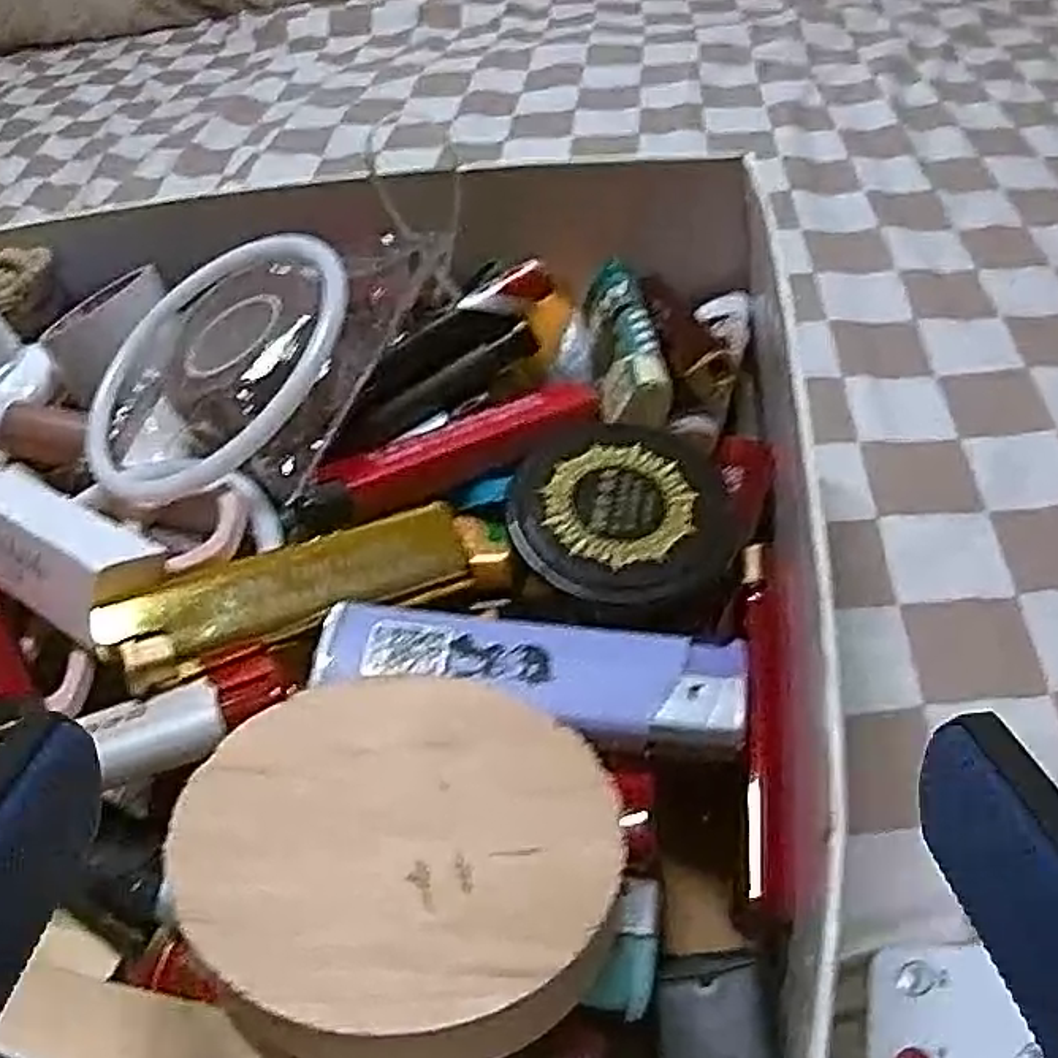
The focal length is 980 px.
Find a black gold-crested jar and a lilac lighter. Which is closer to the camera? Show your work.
Black gold-crested jar: pixel (626, 517), depth ≈ 19.7 cm
Lilac lighter: pixel (523, 667), depth ≈ 16.9 cm
Comparison: 16.9 < 19.7
Closer to the camera: lilac lighter
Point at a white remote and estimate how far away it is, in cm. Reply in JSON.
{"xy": [959, 1016], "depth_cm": 17.7}
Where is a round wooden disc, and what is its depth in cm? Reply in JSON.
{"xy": [396, 873], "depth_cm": 12.5}
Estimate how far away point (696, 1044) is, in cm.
13.0
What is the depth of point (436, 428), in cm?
23.8
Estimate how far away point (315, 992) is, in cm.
10.8
